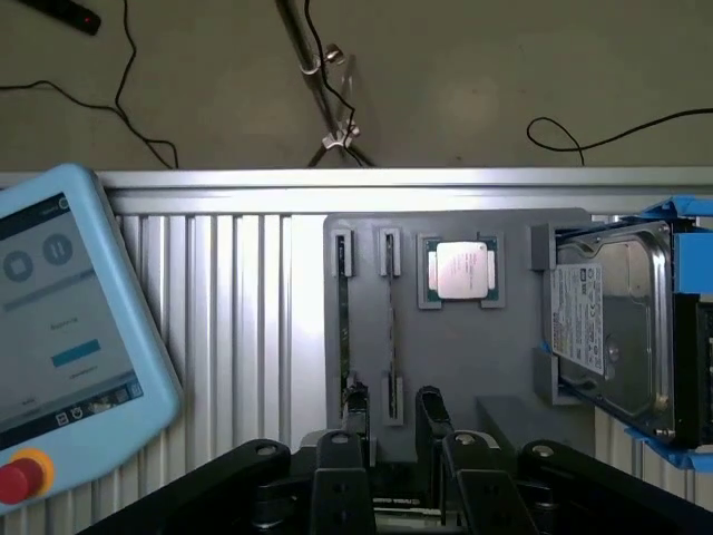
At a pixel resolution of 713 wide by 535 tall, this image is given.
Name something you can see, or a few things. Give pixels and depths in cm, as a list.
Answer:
- ram (390,323): 33.9 cm
- hard drive (607,323): 23.2 cm
- processor chip (462,271): 32.5 cm
- grey holder (446,357): 33.8 cm

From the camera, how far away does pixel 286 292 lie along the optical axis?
353 millimetres

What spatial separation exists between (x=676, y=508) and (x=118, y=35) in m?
1.497

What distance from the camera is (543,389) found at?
0.314 m

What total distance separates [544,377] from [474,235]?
115 millimetres

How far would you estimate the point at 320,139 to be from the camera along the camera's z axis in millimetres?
1170

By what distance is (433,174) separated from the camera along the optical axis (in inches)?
13.56

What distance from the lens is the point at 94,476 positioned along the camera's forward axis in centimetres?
32.1

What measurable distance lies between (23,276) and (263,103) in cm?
97.1

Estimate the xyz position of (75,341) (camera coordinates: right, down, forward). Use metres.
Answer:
(-0.208, 0.051, 0.322)

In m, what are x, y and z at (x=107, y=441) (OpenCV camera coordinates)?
(-0.183, 0.125, 0.320)

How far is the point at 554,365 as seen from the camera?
29.8 centimetres

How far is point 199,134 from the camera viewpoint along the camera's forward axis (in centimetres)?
118.4

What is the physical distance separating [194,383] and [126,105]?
3.680 ft

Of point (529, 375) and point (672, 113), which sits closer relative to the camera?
point (529, 375)

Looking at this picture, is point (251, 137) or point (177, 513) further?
point (251, 137)

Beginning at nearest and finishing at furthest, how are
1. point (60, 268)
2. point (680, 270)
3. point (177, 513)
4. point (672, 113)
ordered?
point (177, 513), point (680, 270), point (60, 268), point (672, 113)

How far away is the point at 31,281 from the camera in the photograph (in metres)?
0.324
